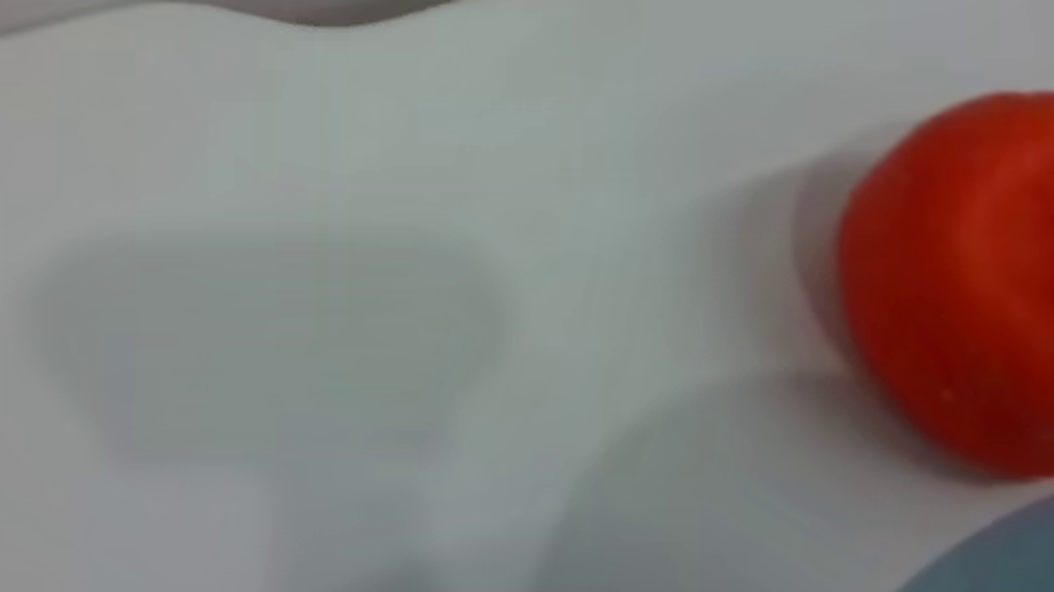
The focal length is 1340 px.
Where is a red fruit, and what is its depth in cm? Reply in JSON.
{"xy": [988, 235], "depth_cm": 27.3}
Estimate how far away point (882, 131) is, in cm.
34.0
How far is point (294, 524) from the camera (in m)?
0.288
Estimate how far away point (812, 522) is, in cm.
29.8
